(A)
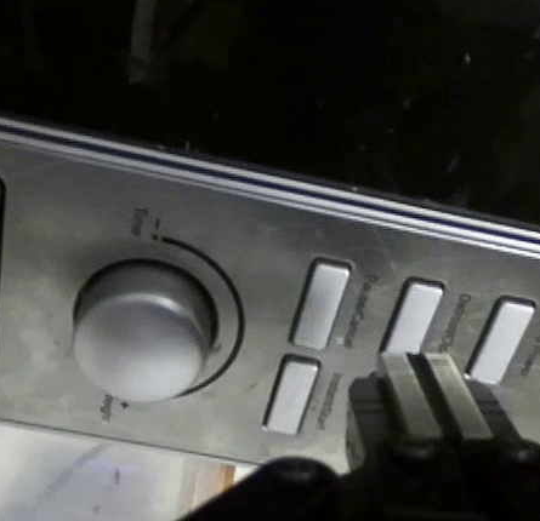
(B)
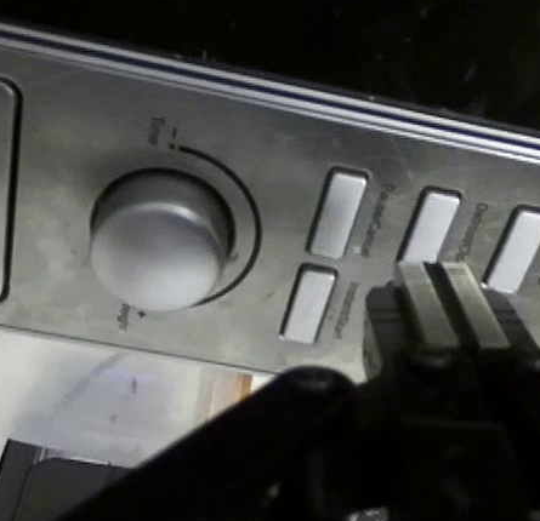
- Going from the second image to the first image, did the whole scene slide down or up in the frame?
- Down.
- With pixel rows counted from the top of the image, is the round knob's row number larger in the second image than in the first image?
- No.
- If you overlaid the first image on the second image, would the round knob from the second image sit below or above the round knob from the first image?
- Above.
